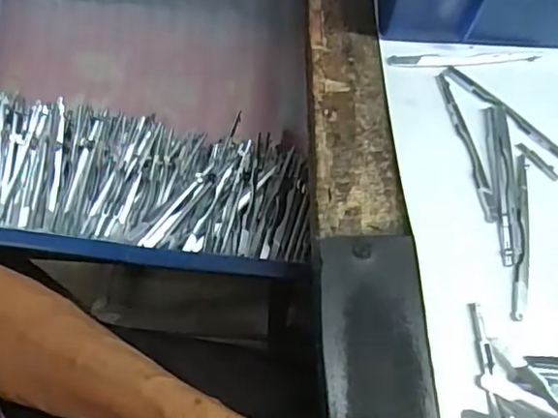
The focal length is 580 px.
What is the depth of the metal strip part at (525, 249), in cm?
33.5
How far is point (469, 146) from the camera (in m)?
0.356
